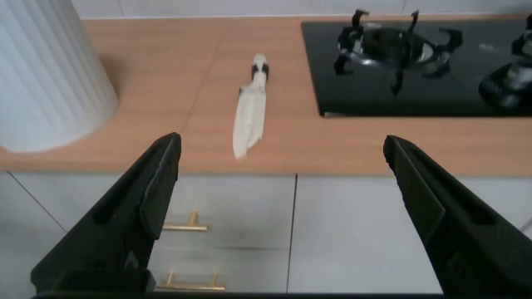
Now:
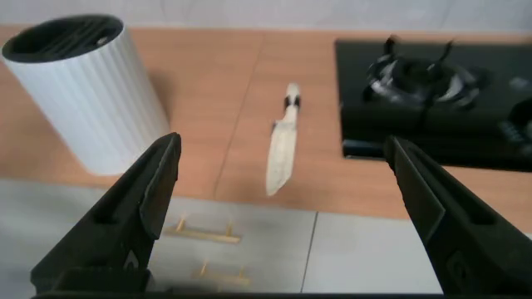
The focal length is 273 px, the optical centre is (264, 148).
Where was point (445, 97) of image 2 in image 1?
[418, 60]
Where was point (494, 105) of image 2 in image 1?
[467, 64]
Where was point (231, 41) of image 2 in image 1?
[193, 27]
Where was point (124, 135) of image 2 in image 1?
[54, 96]
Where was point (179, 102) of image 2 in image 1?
[132, 79]
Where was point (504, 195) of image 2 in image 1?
[497, 139]
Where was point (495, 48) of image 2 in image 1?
[456, 23]
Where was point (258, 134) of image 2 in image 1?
[222, 101]
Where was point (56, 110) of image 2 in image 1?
out of view
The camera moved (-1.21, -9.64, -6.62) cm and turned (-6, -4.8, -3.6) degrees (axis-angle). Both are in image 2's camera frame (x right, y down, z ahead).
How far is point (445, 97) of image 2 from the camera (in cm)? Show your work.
Match in image 1: (418, 60)
Lens distortion: small
Without the rotation = (418, 60) rotated by (6, 4.8, 3.6) degrees = (464, 33)
Shift in y = 33 - 97 = -64 px
Pixels from centre = 33 - 148 = -115 px
Depth = (focal length * move down - pixels from centre * move ahead) / shift = (273 * (-9.64) - (-115) * (-6.62)) / (-64) = (-2631.72 - 761.3) / (-64) = -3393.02 / (-64) = 53.0 cm
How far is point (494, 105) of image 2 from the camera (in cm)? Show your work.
Match in image 1: (467, 64)
Lens distortion: small
Without the rotation = (467, 64) rotated by (6, 4.8, 3.6) degrees = (521, 39)
Shift in y = 39 - 105 = -66 px
Pixels from centre = 39 - 148 = -109 px
Depth = (focal length * move down - pixels from centre * move ahead) / shift = (273 * (-9.64) - (-109) * (-6.62)) / (-66) = (-2631.72 - 721.58) / (-66) = -3353.3 / (-66) = 50.8 cm
